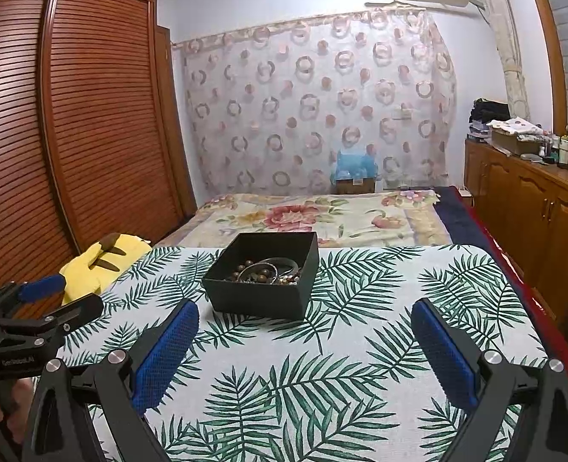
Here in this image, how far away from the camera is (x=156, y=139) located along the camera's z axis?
1244 millimetres

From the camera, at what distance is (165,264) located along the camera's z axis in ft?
1.606

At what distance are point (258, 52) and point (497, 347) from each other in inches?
92.21

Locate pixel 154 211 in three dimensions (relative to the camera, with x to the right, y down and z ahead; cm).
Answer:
(-67.7, -9.7, 124.6)

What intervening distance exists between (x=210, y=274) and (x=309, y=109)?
77.11 inches

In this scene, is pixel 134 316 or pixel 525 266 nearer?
pixel 134 316

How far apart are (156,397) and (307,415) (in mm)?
178

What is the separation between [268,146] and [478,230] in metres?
1.761

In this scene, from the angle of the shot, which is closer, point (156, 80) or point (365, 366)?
point (365, 366)

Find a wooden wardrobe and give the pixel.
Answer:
(73,133)

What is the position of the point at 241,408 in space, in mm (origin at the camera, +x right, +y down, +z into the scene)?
(-44, 170, 209)

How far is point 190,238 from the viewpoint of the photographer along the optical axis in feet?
3.781

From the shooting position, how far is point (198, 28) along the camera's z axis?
5.903 ft

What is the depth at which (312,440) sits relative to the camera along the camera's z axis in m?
0.169

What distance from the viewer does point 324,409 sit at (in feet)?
0.645

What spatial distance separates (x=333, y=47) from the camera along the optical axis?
1.690 m

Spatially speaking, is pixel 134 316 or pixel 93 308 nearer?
pixel 93 308

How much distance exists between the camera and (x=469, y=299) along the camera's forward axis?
0.271 meters
